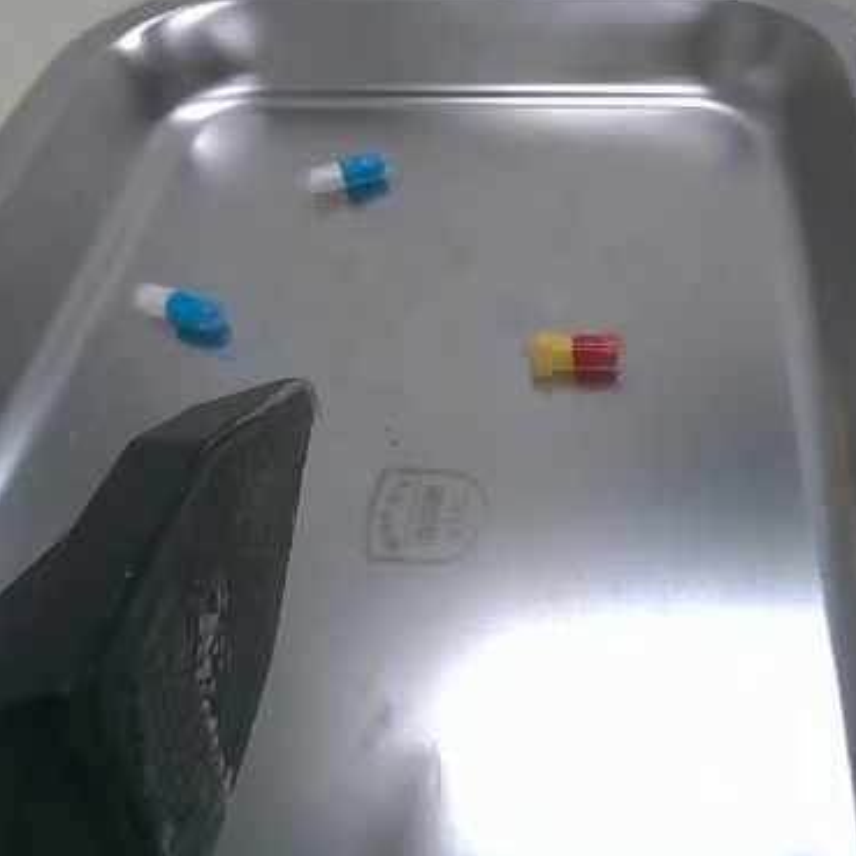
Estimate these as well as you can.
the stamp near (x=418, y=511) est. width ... 0.021 metres
